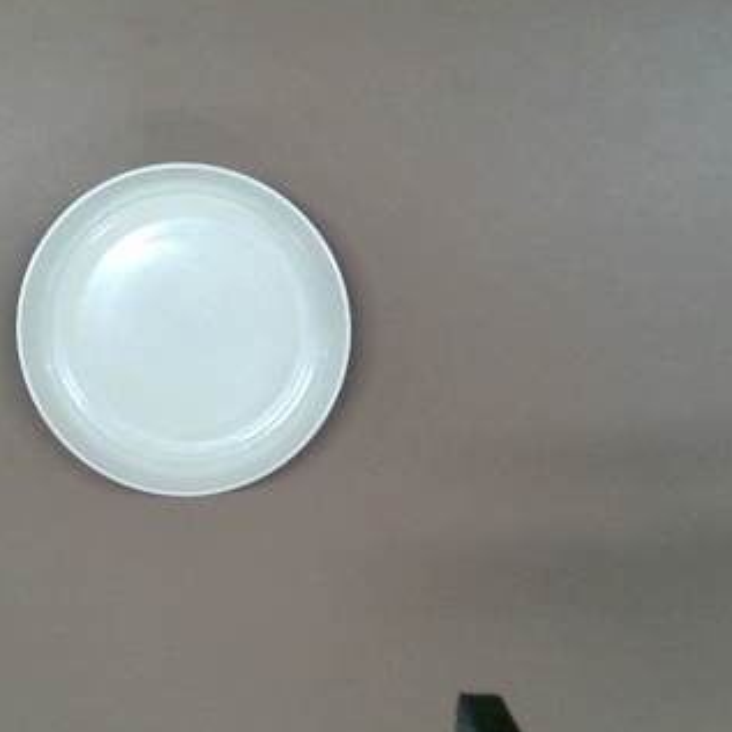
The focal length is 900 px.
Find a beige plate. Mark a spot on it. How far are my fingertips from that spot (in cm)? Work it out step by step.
Where the fingertips would meet: pixel (200, 712), depth ≈ 16.4 cm
Beige plate: pixel (183, 329), depth ≈ 55.3 cm
Ahead = object depth − fingertip depth = 55.3 − 16.4 = 38.9 cm
Right of the fingertips ≈ -3.6 cm
Down from the fingertips ≈ -9.5 cm
Straight-line distance = √(ahead² + right² + down²) = √(38.9² + (-3.6)² + (-9.5)²) = 40.2 cm
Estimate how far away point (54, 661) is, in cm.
58.8
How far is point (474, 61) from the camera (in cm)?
53.4
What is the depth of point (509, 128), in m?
0.539
